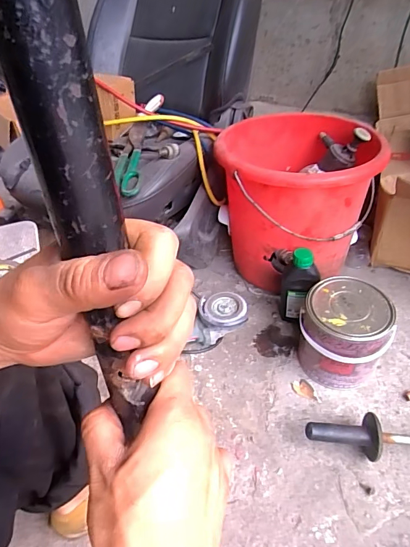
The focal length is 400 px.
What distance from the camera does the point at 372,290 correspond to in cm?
75.4

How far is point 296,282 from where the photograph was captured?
2.725ft

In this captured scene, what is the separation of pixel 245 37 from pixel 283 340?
75.5cm

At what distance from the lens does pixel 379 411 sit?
745mm

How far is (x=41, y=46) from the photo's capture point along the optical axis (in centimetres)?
12.7

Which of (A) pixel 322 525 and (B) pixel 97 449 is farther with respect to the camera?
(A) pixel 322 525

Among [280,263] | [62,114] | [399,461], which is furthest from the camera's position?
[280,263]

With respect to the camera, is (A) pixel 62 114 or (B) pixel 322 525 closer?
(A) pixel 62 114

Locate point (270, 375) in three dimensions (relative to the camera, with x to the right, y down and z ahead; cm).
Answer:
(13.3, 20.9, 81.7)

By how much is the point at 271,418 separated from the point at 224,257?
502 mm

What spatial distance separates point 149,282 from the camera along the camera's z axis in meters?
0.18

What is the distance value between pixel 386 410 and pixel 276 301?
0.34m

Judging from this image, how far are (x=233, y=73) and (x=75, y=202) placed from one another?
100.0cm

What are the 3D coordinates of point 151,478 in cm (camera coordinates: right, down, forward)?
(-2.7, 10.3, 20.1)

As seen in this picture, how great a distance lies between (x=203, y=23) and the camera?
1071 mm

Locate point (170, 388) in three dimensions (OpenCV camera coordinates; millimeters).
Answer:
(-21, 69, 240)

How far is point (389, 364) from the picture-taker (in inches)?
32.01

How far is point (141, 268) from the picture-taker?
0.506 ft

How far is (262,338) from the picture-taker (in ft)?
2.93

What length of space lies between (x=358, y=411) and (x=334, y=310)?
0.20m

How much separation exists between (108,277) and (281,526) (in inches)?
24.51

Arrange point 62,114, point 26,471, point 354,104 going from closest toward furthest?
1. point 62,114
2. point 26,471
3. point 354,104
